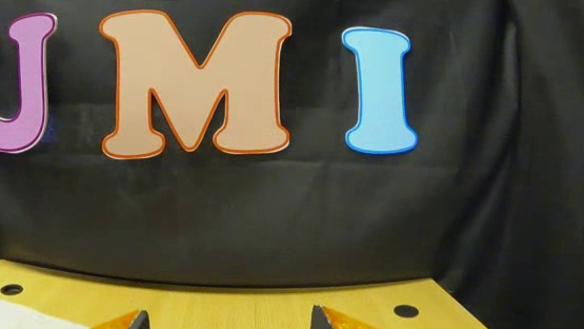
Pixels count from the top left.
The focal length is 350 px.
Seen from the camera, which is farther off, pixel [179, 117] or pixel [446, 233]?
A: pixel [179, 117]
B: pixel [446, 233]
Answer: B
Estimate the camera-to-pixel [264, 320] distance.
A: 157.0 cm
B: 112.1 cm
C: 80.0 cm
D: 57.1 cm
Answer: D
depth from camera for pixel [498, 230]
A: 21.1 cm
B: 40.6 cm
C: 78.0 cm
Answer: C
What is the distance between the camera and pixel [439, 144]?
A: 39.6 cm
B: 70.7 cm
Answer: B
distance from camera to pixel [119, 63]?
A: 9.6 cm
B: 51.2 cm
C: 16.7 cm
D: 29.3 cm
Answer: B
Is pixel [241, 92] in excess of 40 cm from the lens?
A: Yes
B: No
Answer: A
